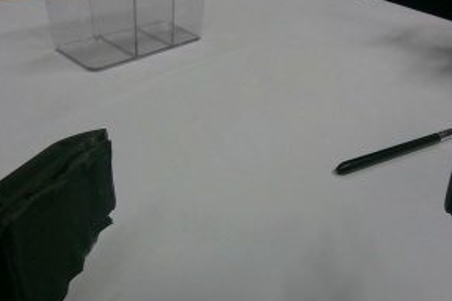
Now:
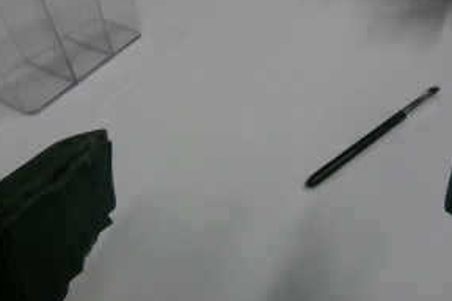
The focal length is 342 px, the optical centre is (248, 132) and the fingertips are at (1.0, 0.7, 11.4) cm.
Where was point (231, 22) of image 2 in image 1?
[281, 45]
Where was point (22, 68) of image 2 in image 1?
[96, 40]
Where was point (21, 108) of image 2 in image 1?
[84, 65]
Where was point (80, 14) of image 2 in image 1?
[154, 16]
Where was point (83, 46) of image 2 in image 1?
[149, 36]
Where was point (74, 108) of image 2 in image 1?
[129, 75]
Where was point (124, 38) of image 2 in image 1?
[185, 37]
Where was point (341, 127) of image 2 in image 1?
[374, 135]
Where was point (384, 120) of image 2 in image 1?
[418, 136]
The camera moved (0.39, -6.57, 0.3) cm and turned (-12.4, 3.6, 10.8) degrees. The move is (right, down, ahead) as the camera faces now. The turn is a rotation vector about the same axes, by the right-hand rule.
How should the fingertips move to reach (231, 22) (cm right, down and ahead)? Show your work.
In image 1: (281, 45)
Lens distortion: small
With the camera's turn undone = (281, 45) rotated by (12.4, -3.6, -10.8) degrees = (236, -42)
Parallax in y = -42 - 22 = -64 px
Pixels from centre = -42 - 132 = -174 px
Depth = (focal length * move down - pixels from centre * move ahead) / parallax = (342 * (-6.57) - (-174) * 0.3) / (-64) = (-2246.94 - (-52.2)) / (-64) = -2194.74 / (-64) = 34.3 cm
Right of the camera = (x - centre x) * depth / focal length = (231 - 248) * 34.3 / 342 = -1.7 cm
Down from the camera = (y - centre y) * depth / focal length = (22 - 132) * 34.3 / 342 = -11.0 cm
From the fingertips = (right, down, depth) - fingertips = (-1.7, -11.0, 34.3) - (1.0, 0.7, 11.4) = (-2.7, -11.7, 22.9) cm
Would the fingertips close on that exact spot? no
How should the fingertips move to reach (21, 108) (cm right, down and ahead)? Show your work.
In image 1: (84, 65)
Lens distortion: small
With the camera's turn undone = (84, 65) rotated by (12.4, -3.6, -10.8) degrees = (28, 18)
Parallax in y = 18 - 108 = -90 px
Pixels from centre = 18 - 132 = -114 px
Depth = (focal length * move down - pixels from centre * move ahead) / parallax = (342 * (-6.57) - (-114) * 0.3) / (-90) = (-2246.94 - (-34.2)) / (-90) = -2212.74 / (-90) = 24.6 cm
Right of the camera ≈ -16.5 cm
Down from the camera ≈ -1.7 cm
From the fingertips = (right, down, depth) - fingertips = (-16.5, -1.7, 24.6) - (1.0, 0.7, 11.4) = (-17.5, -2.4, 13.2) cm
Would the fingertips close on that exact spot? no
